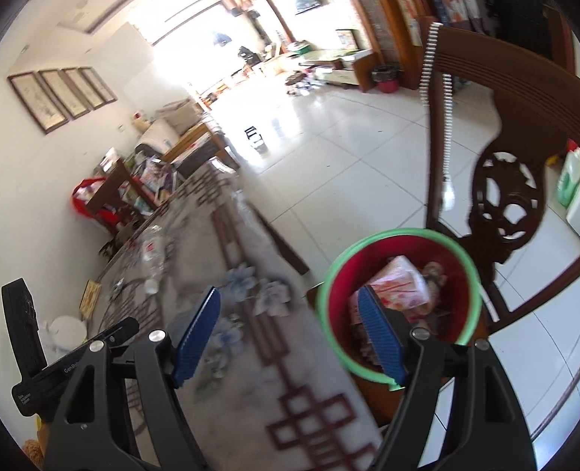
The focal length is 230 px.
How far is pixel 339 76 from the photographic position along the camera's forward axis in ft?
6.97

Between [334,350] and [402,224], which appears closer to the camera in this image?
[334,350]

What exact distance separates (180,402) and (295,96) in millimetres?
3279

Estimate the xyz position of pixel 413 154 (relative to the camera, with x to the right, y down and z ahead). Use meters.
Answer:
(0.804, -0.519, 1.276)

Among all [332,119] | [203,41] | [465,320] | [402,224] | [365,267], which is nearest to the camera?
[465,320]

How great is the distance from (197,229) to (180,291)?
15.2 cm

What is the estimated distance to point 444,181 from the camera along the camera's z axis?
43.8cm

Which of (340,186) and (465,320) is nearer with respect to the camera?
(465,320)

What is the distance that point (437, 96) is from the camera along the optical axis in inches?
11.11

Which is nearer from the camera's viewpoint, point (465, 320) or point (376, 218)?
point (465, 320)

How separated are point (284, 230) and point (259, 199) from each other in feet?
1.43

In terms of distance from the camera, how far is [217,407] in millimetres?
239

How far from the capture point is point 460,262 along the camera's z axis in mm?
275

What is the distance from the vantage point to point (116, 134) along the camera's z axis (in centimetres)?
177.5

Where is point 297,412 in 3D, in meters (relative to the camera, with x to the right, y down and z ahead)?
(0.008, 0.197, 0.201)

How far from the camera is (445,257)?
309mm

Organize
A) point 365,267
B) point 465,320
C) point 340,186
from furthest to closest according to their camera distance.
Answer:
point 340,186 → point 365,267 → point 465,320

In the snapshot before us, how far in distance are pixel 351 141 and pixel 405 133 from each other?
42.7 cm

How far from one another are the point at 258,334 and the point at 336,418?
0.15 metres

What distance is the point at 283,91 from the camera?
3095 mm

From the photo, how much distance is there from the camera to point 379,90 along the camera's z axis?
75.13 inches

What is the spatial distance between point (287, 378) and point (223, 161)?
2312 mm

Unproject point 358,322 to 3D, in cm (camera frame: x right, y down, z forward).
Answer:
(12.9, 16.4, 40.0)
